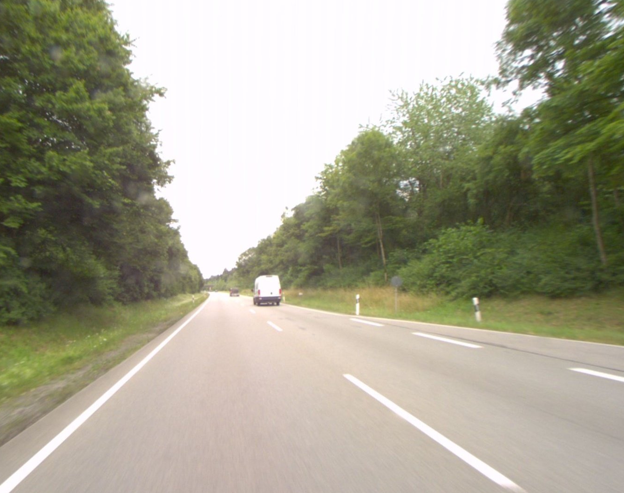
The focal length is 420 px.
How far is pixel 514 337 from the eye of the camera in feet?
44.5

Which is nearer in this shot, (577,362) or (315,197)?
(577,362)

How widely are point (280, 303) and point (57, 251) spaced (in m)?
17.1

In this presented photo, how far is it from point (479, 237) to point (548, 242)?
337cm

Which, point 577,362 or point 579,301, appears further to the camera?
point 579,301

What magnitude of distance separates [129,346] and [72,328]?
201 inches

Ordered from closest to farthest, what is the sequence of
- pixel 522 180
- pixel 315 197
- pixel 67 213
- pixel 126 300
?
pixel 67 213 → pixel 126 300 → pixel 522 180 → pixel 315 197

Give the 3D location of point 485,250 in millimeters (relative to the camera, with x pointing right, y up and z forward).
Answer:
(8935, -393, 25805)

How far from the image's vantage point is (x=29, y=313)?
12339mm

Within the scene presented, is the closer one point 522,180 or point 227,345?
point 227,345

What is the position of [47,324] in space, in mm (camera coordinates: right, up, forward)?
(-10136, -2893, 14235)

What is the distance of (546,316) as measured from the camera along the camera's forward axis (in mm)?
18608

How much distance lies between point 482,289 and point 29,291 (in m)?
20.2

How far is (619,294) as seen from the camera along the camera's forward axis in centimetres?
1755

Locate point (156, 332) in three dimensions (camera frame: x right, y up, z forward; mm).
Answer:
(-6425, -3463, 16165)

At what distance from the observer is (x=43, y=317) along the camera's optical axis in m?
13.4

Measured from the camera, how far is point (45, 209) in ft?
45.2

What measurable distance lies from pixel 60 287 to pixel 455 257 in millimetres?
21596

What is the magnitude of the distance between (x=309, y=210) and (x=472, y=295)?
3022 centimetres

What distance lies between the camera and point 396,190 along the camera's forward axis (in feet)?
133

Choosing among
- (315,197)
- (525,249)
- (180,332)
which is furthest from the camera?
(315,197)

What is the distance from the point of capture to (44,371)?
729 cm

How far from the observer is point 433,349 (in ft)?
36.8
